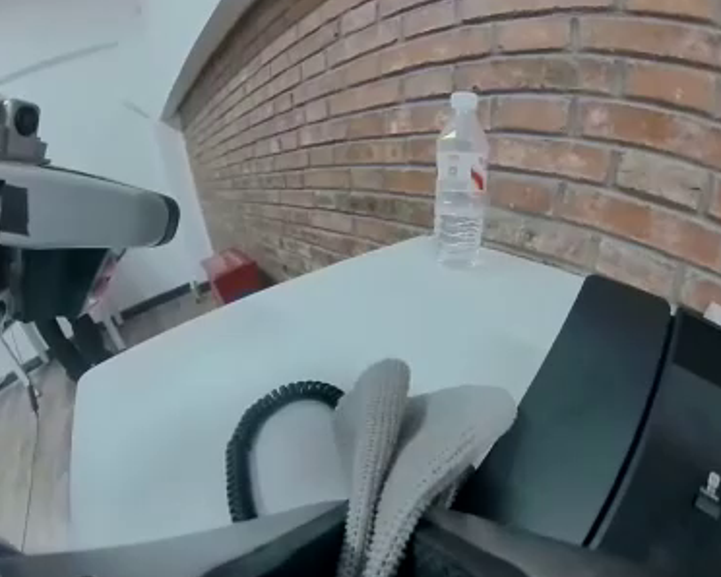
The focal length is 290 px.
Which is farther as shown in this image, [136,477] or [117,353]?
[117,353]

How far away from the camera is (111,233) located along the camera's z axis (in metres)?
0.109

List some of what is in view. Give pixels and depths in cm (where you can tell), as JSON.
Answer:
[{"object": "black telephone", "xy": [658, 425]}, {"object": "water bottle", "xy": [460, 171]}, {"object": "grey knitted cloth", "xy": [396, 446], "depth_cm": 9.9}]

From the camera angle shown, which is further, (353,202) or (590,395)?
(353,202)

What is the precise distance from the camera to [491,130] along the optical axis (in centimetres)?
42.9

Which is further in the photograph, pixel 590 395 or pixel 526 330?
pixel 526 330

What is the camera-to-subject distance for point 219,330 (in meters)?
0.314

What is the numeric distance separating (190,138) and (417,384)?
7.866 ft

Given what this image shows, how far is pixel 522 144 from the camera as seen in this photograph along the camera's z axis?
0.399 metres

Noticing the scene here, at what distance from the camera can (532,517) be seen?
0.071m

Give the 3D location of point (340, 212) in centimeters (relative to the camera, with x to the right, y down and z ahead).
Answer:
(-5.6, -21.1, 81.6)

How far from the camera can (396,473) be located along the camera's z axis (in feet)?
0.287

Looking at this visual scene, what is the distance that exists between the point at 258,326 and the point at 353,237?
1.730 ft

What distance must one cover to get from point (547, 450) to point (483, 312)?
0.229 meters

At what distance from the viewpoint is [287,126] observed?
0.883 meters

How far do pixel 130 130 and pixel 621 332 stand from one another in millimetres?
2858

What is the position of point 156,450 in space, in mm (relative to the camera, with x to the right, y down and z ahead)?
(-153, 111, 168)

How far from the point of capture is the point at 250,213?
4.518 feet
